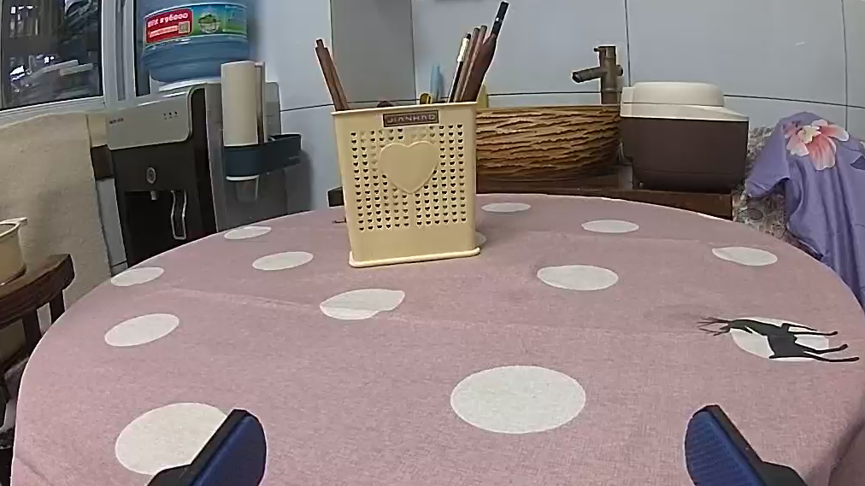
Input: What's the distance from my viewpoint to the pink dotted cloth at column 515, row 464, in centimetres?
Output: 22 centimetres
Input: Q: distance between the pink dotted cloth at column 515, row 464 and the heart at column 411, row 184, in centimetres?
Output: 34 centimetres
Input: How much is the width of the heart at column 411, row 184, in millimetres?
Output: 54 millimetres
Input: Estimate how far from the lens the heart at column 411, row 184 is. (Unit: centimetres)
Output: 50 centimetres
